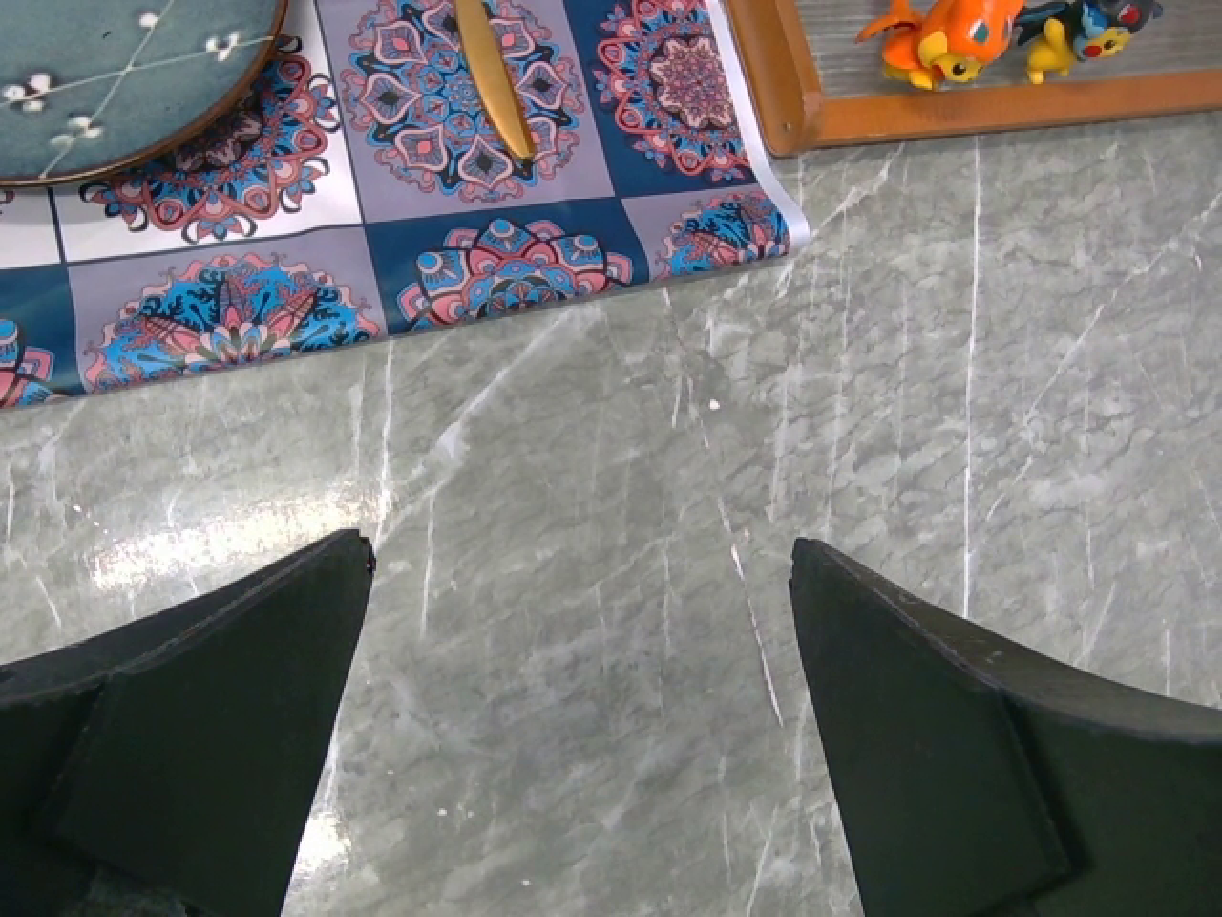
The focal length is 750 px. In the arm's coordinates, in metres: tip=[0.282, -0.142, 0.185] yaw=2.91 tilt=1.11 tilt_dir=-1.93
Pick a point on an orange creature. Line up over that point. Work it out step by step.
Orange creature: at (951, 42)
Going straight down, the gripper lands at: (491, 587)
Error right in the image: about 0.186 m
Error up in the image: about 0.240 m
Image right, in the arm's axes = (cos(yaw), sin(yaw)) = (cos(2.91), sin(2.91)) = (-0.973, 0.230)
Image up, in the arm's axes = (-sin(yaw), cos(yaw)) = (-0.230, -0.973)
Move = error right * image right + error up * image up = 0.186 * (-0.973, 0.230) + 0.240 * (-0.230, -0.973) = (-0.236, -0.191) m
Goal = tip + move = (0.282, -0.142) + (-0.236, -0.191) = (0.046, -0.333) m
Distance to move = sqrt((-0.236)^2 + (-0.191)^2) = 0.304 m
Lined up to begin with (within 0.02 m)? 0.304 >= 0.02, so no
